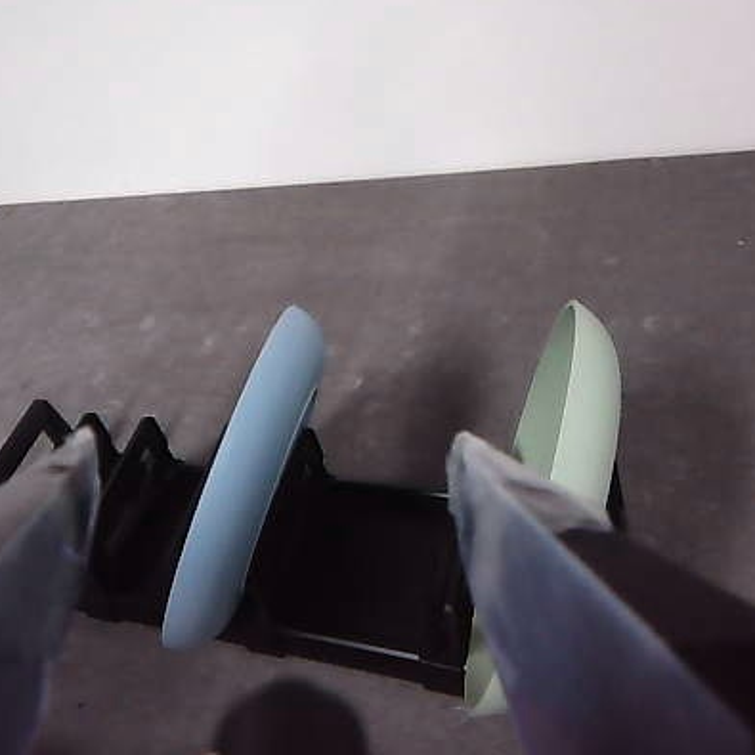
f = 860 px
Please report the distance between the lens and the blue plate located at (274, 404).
Approximately 16 inches
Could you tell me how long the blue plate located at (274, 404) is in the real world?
Approximately 7 inches
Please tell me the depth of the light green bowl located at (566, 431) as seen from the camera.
Approximately 13 inches
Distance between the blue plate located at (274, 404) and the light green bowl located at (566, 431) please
Approximately 5 inches
